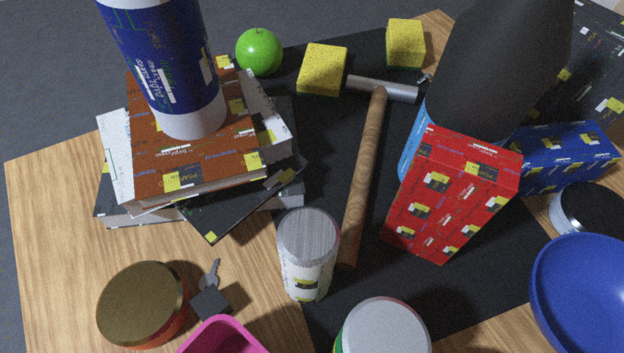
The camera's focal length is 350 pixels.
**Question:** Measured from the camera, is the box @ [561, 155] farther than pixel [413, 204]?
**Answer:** Yep

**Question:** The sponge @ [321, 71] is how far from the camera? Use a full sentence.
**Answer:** The estimated depth of the sponge @ [321, 71] from the camera is 55.2cm.

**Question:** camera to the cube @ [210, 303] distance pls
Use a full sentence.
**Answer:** From the viewpoint of this photo, the cube @ [210, 303] is 35.5cm away.

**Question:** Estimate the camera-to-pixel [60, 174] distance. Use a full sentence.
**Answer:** The z-distance from the camera to pixel [60, 174] is 46.9cm.

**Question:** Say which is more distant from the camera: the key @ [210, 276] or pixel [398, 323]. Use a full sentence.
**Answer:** In terms of distance to the camera, between the key @ [210, 276] and pixel [398, 323] the larger belongs to the key @ [210, 276].

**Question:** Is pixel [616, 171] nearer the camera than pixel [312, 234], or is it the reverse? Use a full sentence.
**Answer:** Depth-wise, of pixel [616, 171] and pixel [312, 234], the nearer is pixel [312, 234].

